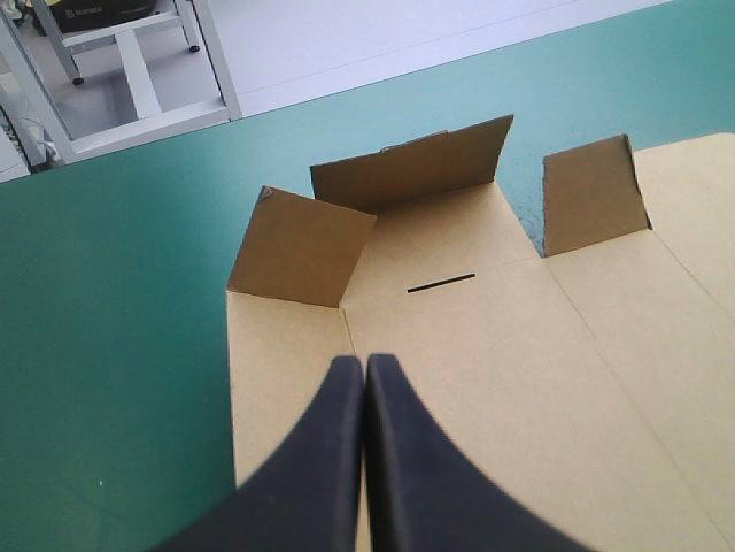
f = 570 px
Operator: So how far away from us is point (193,243) in this picture?
a: 33.9 cm
b: 90.9 cm
c: 55.5 cm
Robot: c
Operator: Looking at this photo, what's the depth of point (63,58)?
a: 532.1 cm
b: 139.0 cm
c: 340.1 cm
d: 217.4 cm
Robot: d
Operator: How distant is point (154,150) from point (193,243)?
a: 19.2 cm
b: 29.8 cm
c: 12.4 cm
d: 8.0 cm
Robot: a
Operator: I need to know which of point (206,22) and point (679,101) is farther from the camera.
a: point (206,22)
b: point (679,101)
Robot: a
Operator: For this photo, is point (403,453) or point (123,511) closer to the camera?
a: point (123,511)
b: point (403,453)
Robot: b
Operator: Estimate how far from the lens point (154,150) is.
a: 44.9 cm
b: 68.5 cm
Robot: b
Operator: What's the length of the vector from point (206,22) to point (123,511)?
a: 142.1 cm
b: 264.9 cm
Robot: a
Operator: Now find how far point (403,453) is from point (63,58).
a: 249.9 cm
b: 416.6 cm
Robot: a
